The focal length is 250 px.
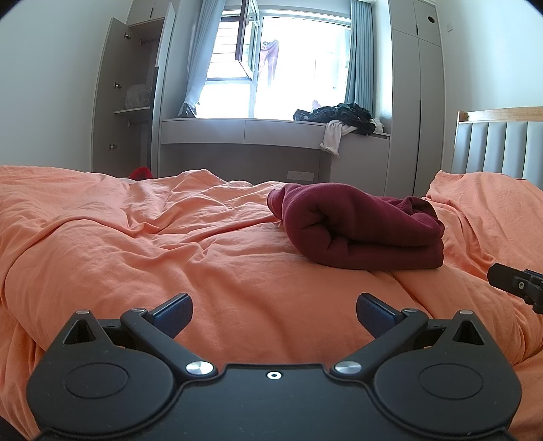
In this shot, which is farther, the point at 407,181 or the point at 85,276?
the point at 407,181

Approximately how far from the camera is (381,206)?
25.2 centimetres

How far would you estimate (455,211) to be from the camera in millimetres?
544

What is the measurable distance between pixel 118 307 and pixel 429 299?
30.6cm

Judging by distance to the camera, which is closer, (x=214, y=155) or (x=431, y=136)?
(x=431, y=136)

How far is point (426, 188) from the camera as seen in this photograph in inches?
75.77

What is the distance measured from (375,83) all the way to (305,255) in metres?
2.517

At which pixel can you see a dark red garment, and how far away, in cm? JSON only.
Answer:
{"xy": [360, 227], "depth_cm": 25.3}

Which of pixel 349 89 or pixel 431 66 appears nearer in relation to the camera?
pixel 431 66

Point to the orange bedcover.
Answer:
(143, 237)

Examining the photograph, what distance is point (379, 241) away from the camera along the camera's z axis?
0.857 feet

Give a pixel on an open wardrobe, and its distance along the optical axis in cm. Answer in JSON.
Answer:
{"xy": [129, 98], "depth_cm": 184.2}

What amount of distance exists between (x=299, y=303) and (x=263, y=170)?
237.3 cm

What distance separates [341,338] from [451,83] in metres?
2.440

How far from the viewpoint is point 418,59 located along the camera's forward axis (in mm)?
1586

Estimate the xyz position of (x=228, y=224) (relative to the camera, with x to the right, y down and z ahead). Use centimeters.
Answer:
(-8.3, -1.6, 43.1)

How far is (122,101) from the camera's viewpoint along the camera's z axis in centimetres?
184.8

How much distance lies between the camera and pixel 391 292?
24.7 cm

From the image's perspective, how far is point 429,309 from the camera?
0.231 meters

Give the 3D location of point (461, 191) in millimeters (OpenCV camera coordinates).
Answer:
(630, -144, 695)
